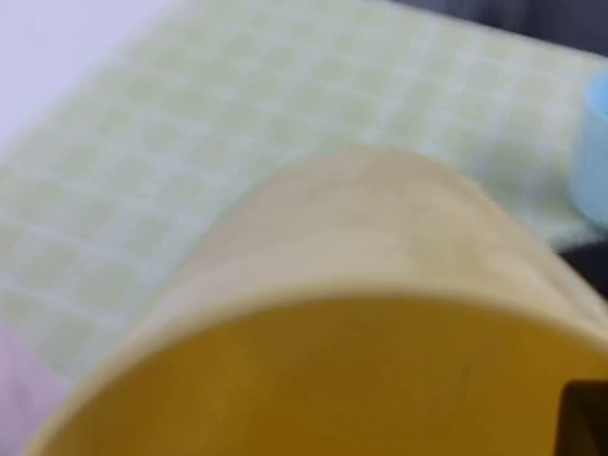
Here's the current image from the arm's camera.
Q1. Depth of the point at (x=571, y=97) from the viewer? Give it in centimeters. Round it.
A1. About 81 cm

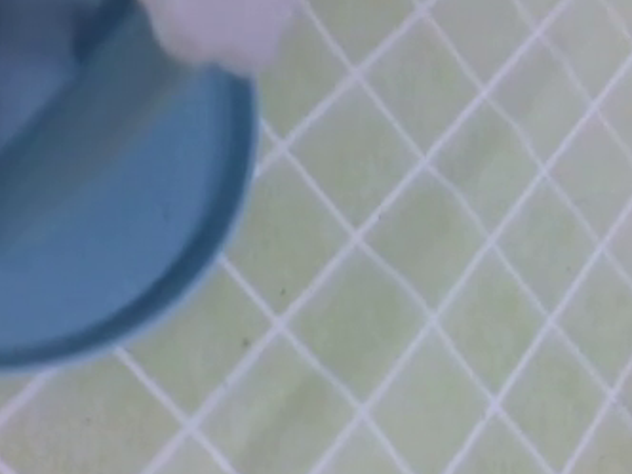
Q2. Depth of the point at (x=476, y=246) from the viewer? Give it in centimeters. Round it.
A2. About 45 cm

